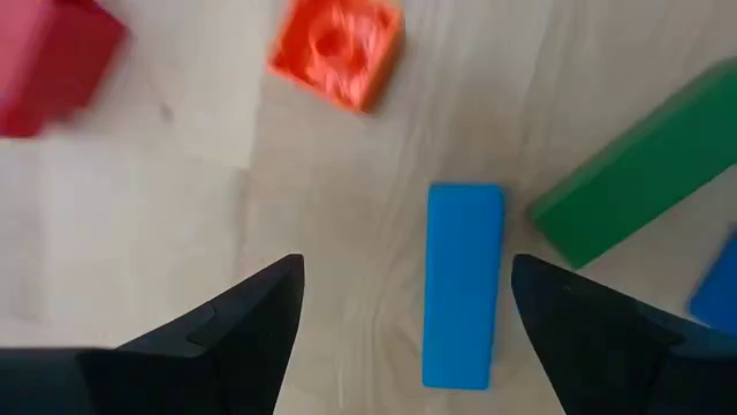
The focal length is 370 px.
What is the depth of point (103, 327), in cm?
17.3
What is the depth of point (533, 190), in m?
0.134
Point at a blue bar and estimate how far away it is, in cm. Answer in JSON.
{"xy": [463, 283], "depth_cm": 12.6}
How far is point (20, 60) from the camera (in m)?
0.117
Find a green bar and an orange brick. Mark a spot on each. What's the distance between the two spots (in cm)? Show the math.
Green bar: pixel (633, 173), depth ≈ 11.5 cm
Orange brick: pixel (335, 46), depth ≈ 11.2 cm
Difference across the image ≈ 10.0 cm
Depth difference = 11.5 − 11.2 = 0.3 cm
Straight-line distance = √(difference across the image² + depth difference²) = √(10.0² + 0.3²) = 10.0 cm
